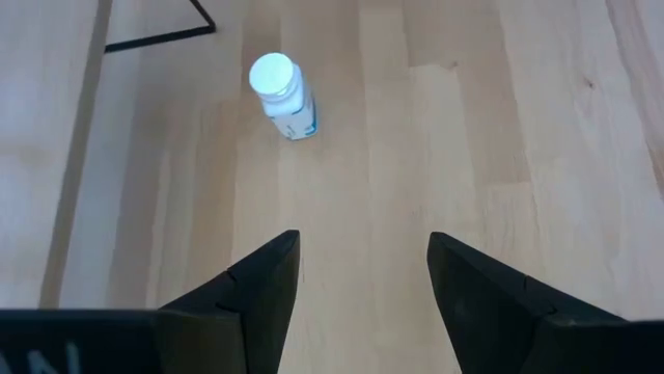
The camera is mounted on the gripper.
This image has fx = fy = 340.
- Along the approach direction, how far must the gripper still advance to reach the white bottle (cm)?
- Around 19.0 cm forward.
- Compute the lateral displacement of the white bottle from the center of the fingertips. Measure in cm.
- Roughly 5.8 cm left.
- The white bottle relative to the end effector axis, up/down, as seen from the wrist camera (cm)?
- 4.4 cm up in the tool frame.
